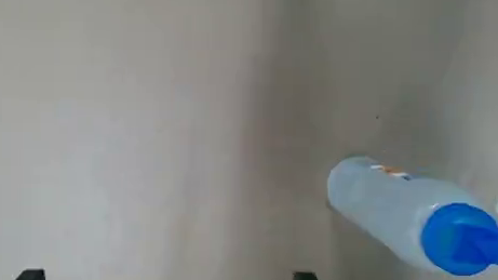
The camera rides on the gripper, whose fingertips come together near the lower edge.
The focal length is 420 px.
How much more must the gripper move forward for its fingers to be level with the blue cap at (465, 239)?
Estimated 19.6 cm.
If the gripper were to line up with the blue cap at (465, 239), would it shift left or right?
Right, I think.
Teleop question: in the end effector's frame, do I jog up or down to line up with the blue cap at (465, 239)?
Go down.
